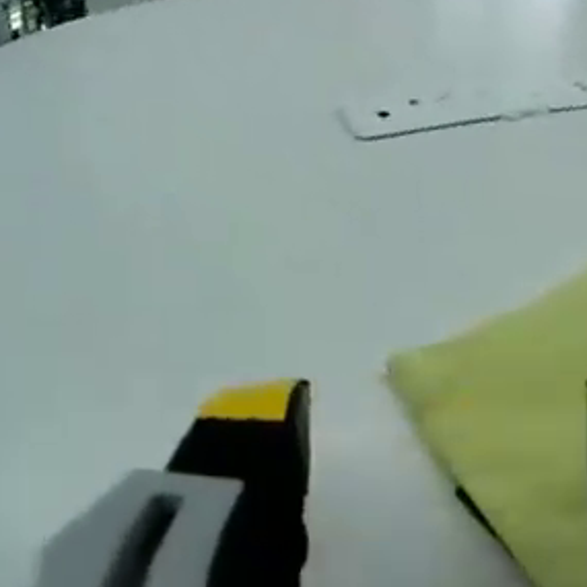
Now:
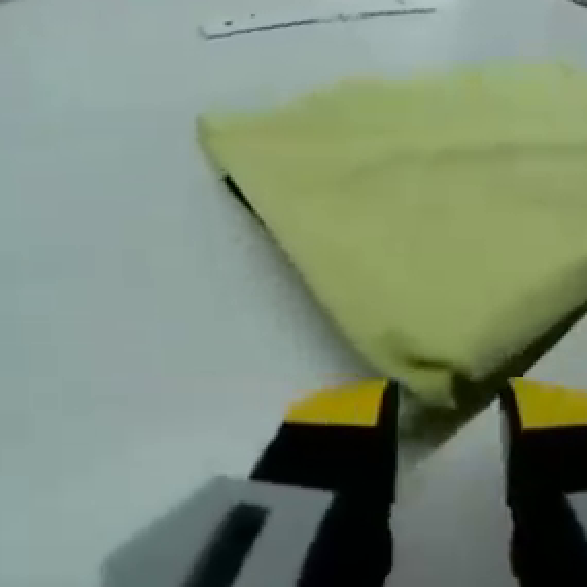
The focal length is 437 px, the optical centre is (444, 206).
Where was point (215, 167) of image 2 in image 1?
[436, 451]
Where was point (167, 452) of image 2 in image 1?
out of view
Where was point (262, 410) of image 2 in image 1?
out of view
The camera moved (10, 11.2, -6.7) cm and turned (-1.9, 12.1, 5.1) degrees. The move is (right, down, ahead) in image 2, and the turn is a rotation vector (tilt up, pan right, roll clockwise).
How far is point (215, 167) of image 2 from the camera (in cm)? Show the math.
In image 1: (436, 451)
Lens distortion: too large to triangulate
Depth ≈ 21.6 cm
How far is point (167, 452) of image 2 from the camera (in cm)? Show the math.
In image 1: out of view, so can't triangulate
Depth ≈ 10.5 cm
